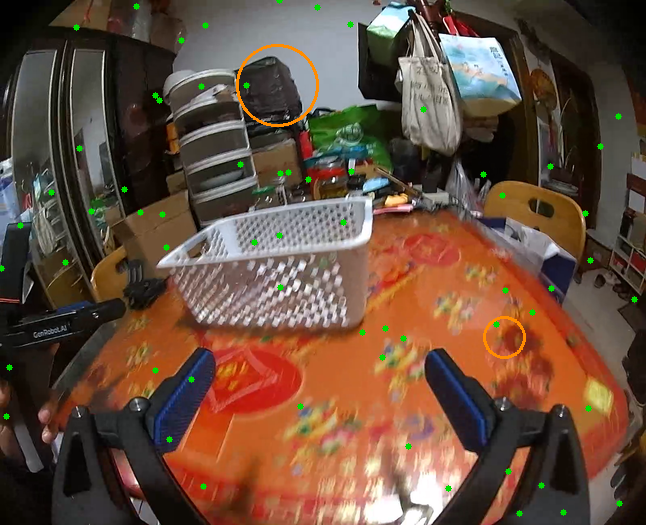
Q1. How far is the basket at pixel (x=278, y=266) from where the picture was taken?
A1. 26 cm

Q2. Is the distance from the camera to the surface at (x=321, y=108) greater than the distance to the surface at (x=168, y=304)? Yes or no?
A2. Yes

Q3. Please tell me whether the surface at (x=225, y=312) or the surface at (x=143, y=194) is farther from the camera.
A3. The surface at (x=143, y=194)

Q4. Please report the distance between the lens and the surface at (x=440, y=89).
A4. 61 cm

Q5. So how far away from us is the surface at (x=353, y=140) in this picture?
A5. 107 cm

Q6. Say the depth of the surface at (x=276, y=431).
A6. 21 cm

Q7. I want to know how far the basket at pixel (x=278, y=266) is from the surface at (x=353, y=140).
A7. 106 cm

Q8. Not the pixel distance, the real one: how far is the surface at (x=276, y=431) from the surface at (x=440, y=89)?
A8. 103 cm

